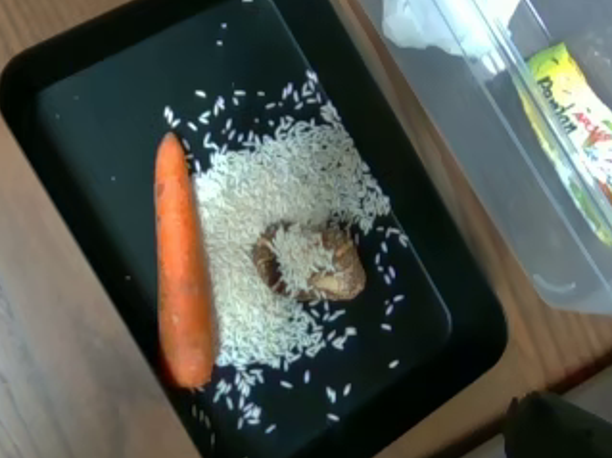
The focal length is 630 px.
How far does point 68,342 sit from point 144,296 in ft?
0.157

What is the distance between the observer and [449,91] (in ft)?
1.240

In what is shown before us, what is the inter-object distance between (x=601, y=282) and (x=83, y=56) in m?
0.311

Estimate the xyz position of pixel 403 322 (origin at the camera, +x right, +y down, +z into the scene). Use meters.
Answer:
(0.057, 0.057, 0.394)

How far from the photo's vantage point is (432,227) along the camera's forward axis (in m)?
0.384

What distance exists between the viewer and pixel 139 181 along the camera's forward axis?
34.1cm

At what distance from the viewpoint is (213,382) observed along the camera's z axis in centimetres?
34.7

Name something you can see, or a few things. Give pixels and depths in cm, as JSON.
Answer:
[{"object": "carrot", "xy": [183, 255], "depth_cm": 32.6}, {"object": "black tray", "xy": [58, 92], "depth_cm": 32.7}]

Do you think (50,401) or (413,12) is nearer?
(50,401)

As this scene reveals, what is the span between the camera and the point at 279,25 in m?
0.378

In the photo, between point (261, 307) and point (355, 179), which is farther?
point (355, 179)

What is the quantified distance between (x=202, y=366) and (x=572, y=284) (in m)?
0.226

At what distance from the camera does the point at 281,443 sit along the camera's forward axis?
14.17 inches

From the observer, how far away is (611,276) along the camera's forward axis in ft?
1.175

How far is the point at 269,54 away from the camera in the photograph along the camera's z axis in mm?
374

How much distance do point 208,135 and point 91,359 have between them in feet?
0.465

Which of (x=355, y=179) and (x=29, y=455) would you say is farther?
(x=355, y=179)

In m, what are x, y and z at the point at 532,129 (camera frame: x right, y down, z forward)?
(0.114, -0.052, 0.338)
